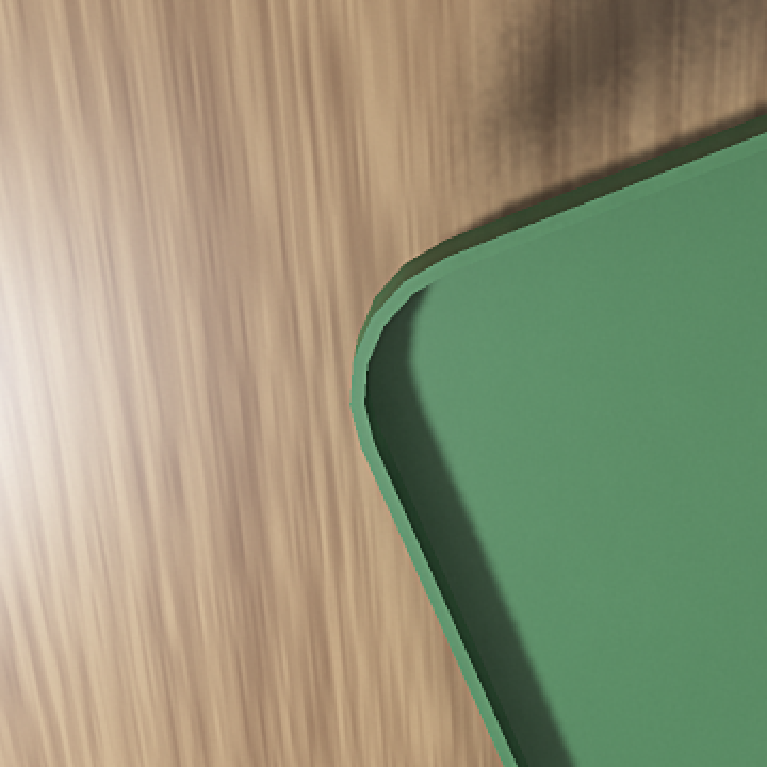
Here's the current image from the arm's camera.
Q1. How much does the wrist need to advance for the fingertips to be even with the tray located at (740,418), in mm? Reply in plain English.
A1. Along the gripper's pointing direction, the tray located at (740,418) lies ahead of the fingertips by 93 millimeters.

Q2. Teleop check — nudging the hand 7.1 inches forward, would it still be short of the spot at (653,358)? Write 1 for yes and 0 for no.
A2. 0

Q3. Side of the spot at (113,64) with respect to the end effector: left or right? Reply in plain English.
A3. To reach the spot at (113,64), the hand has to go left.

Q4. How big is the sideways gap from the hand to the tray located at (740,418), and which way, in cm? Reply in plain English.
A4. Taken left-right from the claw, the tray located at (740,418) is located 6.7 centimeters right.

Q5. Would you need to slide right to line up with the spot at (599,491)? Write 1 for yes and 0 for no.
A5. 1

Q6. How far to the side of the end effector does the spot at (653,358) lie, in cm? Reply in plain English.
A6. Compared with the fingertips, the spot at (653,358) sits off to the side by 5.0 centimeters right.

